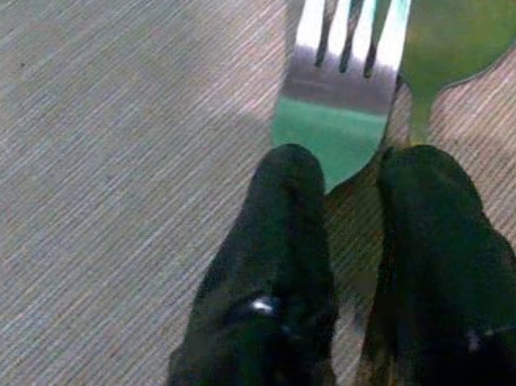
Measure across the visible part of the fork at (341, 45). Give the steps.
Physical size ~ 2.4 cm
Edges: (296, 34), (400, 61)
Size in the image = sqrt((400 - 296)**2 + (61 - 34)**2) = 107 px
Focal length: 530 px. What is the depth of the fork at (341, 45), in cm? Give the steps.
Distance = focal length * physical size / size in the image = 530 * 2.4 / 107 = 11.9 cm
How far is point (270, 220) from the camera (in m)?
0.074
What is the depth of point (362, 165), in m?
0.109
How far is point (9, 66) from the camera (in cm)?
12.9
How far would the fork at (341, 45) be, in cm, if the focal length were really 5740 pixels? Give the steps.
Distance = focal length * physical size / size in the image = 5740 * 2.4 / 107 = 128.7 cm
